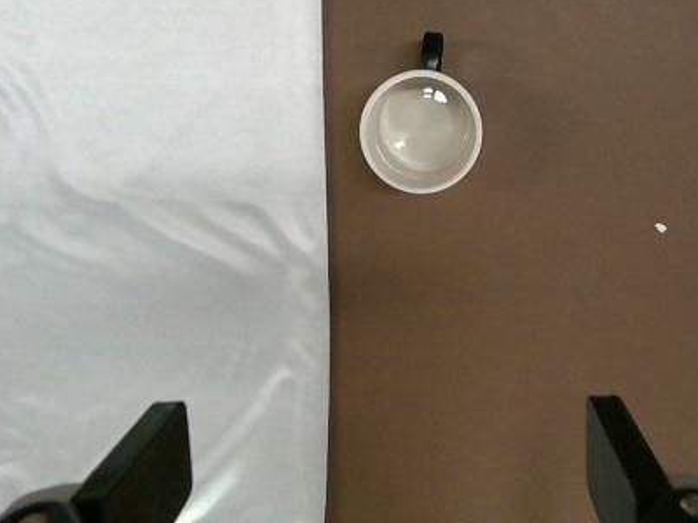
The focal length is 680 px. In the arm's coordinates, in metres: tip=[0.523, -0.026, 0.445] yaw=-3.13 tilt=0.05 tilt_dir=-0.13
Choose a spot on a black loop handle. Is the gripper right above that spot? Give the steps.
Black loop handle: pixel (433, 39)
Where the gripper would land: (442, 184)
Error right in the image ~ -0.007 m
Error up in the image ~ 0.118 m
Image right, in the arm's axes = (cos(yaw), sin(yaw)) = (cos(-3.13), sin(-3.13)) = (-1.000, -0.012)
Image up, in the arm's axes = (-sin(yaw), cos(yaw)) = (0.012, -1.000)
Move = error right * image right + error up * image up = -0.007 * (-1.000, -0.012) + 0.118 * (0.012, -1.000) = (0.008, -0.118) m
Goal = tip + move = (0.523, -0.026) + (0.008, -0.118) = (0.531, -0.144) m
Distance to move = sqrt(0.008**2 + (-0.118)**2) = 0.118 m
Lined up (within 0.02 m)? 0.118 >= 0.02, so no
